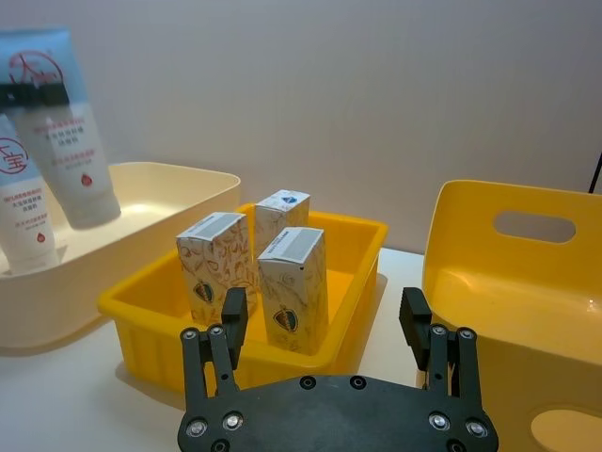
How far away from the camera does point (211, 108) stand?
1.819ft

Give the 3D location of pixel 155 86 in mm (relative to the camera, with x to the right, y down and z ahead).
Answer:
(-232, -220, 578)

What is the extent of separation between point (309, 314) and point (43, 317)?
0.735 feet

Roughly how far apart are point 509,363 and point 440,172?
0.33m

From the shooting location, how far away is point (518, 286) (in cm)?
42.0

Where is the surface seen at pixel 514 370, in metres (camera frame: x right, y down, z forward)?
(0.098, 0.067, 0.169)

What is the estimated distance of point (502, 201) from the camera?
1.335 ft

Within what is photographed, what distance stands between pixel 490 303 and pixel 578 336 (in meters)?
0.08

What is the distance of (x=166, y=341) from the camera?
9.93 inches

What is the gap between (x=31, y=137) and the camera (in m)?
0.33

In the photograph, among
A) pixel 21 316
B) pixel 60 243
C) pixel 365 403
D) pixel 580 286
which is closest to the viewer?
pixel 365 403

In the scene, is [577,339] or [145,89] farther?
[145,89]

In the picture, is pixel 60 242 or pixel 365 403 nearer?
pixel 365 403

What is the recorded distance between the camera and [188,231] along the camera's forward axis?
0.31 m

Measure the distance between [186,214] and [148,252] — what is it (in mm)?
64

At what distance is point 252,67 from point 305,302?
369 mm

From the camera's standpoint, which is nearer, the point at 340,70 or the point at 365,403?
the point at 365,403

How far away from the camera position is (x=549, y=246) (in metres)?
0.40

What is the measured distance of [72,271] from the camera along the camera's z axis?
1.014 feet

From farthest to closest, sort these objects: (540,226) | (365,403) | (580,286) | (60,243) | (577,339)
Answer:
(60,243)
(540,226)
(580,286)
(577,339)
(365,403)

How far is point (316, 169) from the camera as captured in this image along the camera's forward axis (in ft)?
1.72

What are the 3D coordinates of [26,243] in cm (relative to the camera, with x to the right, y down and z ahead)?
(-30.6, 2.0, 40.5)

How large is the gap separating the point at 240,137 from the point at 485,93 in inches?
13.03
